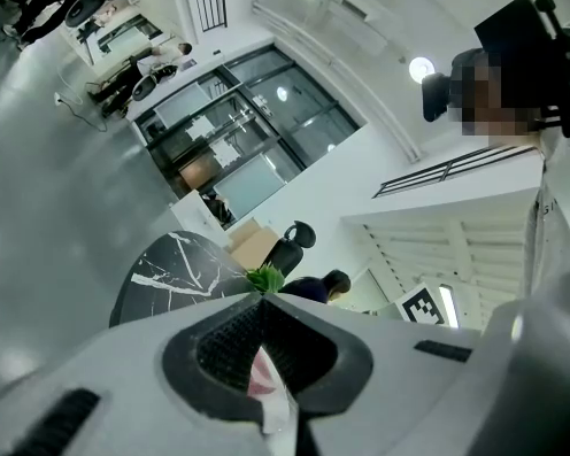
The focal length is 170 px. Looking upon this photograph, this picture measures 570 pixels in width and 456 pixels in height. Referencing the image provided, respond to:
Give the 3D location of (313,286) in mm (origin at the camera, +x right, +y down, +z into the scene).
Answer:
(213, 436, 1281)

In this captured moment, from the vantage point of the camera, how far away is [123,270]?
101.3 centimetres

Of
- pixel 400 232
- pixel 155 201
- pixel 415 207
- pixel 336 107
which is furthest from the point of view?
pixel 336 107

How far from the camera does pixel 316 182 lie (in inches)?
131.51

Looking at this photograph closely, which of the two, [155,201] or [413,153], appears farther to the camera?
[413,153]

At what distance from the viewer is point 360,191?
3.481m

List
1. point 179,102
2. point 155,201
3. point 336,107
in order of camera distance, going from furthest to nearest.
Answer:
point 336,107 → point 179,102 → point 155,201

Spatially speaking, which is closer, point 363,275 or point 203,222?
point 203,222

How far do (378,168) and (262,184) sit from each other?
2.595 metres

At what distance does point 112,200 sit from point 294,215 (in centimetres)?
278.3

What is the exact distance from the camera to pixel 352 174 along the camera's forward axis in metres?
3.458

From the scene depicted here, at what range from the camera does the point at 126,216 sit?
53.33 inches

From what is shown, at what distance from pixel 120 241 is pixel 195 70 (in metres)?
4.285

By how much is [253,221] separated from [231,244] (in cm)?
59.4

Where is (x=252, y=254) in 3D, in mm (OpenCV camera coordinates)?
(-536, 446, 2842)

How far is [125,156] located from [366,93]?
16.439 ft

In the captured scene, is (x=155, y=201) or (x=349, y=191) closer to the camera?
(x=155, y=201)

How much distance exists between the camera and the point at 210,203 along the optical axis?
2.648 meters

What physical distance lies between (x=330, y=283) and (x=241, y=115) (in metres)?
3.825

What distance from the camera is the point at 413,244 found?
8.371 feet

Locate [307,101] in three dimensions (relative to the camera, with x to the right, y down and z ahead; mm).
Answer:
(637, -3077, 3637)

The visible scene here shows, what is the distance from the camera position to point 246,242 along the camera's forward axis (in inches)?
113.11

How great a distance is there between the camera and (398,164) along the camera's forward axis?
3.642 meters
